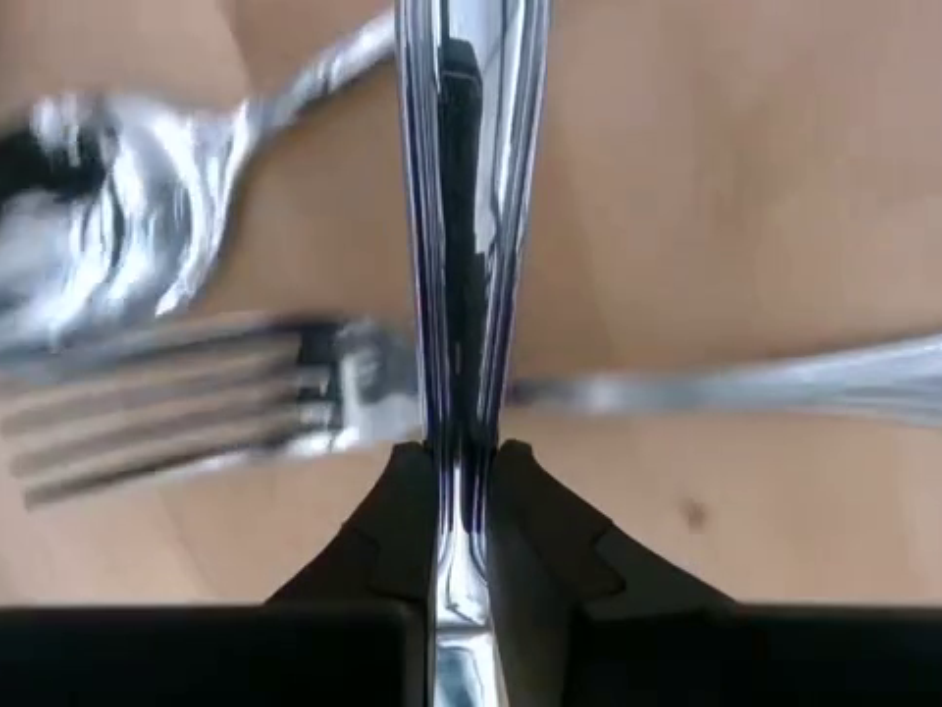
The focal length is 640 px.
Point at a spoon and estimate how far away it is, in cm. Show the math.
Pixel: (50, 246)
Endpoints: (102, 94), (172, 311)
Size in pixels = √((172 − 102)² + (311 − 94)²) = 228 px
Real size ≈ 3.7 cm
Depth = focal length × real size / size in pixels = 640 × 3.7 / 228 = 10.4 cm
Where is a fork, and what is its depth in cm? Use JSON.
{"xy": [263, 389], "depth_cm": 12.3}
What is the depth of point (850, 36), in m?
0.104
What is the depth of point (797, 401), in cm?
12.0
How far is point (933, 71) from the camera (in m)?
0.104
